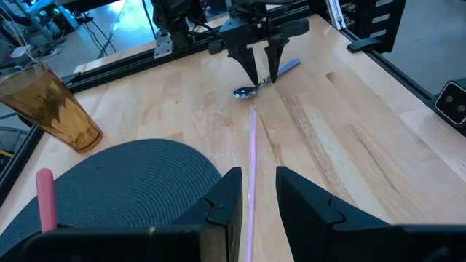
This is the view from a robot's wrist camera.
Can you tell me whether the pink stick near (44, 177) or the thin pink plastic straw near (251, 195) is farther from the gripper's fingertips? Answer in JSON.
Answer: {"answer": "pink stick"}
As seen in the frame, should the pink stick near (44, 177) be carried up or down to reach the spoon near (245, 92)? Answer in JSON.
Answer: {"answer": "up"}
For the pink stick near (44, 177) to end up at the spoon near (245, 92), does it shift right or left? Answer in JSON.
Answer: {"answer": "right"}
relative to the camera, is the spoon near (245, 92) farther or closer than the pink stick near (44, 177)? Answer in JSON.
Answer: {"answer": "farther"}
